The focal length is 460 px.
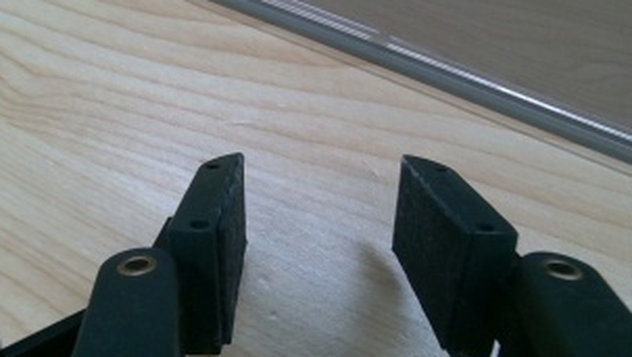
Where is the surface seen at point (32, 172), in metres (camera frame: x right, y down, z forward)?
(-0.076, -0.002, 0.116)

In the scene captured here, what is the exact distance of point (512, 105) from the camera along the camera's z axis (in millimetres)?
146

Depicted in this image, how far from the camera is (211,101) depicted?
5.35 inches

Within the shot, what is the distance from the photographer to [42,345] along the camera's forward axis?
0.058 meters

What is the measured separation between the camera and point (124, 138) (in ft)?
0.412

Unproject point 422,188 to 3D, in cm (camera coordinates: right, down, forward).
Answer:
(2.0, 0.2, 8.6)

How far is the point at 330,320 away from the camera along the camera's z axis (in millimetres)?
106

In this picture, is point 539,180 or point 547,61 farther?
point 547,61

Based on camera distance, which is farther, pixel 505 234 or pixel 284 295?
pixel 284 295

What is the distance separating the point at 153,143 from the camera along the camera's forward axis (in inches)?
4.95

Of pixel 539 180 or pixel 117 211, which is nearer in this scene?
pixel 117 211

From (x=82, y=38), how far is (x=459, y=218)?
13.3 cm

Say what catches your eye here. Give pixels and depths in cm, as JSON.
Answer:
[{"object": "brown tray", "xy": [493, 21], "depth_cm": 16.8}]

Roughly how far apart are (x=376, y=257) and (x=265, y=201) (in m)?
0.032

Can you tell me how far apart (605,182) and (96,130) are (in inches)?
5.80

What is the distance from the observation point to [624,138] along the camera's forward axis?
0.471 ft

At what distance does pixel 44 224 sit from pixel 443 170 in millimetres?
96

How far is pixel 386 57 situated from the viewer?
0.151m
